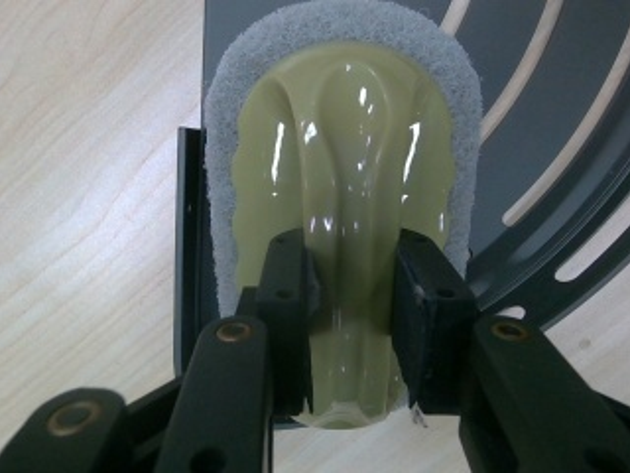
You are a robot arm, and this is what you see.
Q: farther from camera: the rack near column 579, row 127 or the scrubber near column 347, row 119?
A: rack
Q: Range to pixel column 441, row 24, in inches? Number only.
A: 7.5
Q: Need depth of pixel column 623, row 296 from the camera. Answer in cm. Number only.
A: 22.4
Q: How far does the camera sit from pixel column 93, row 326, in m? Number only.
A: 0.208
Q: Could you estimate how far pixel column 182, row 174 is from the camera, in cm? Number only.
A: 15.6
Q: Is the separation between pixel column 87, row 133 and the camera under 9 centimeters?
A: No.
